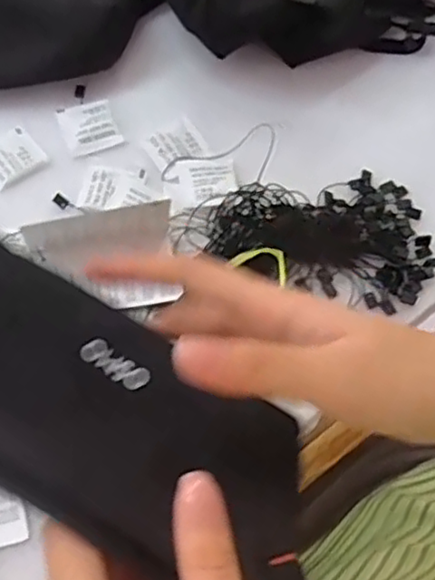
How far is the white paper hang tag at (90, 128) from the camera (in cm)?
46.1
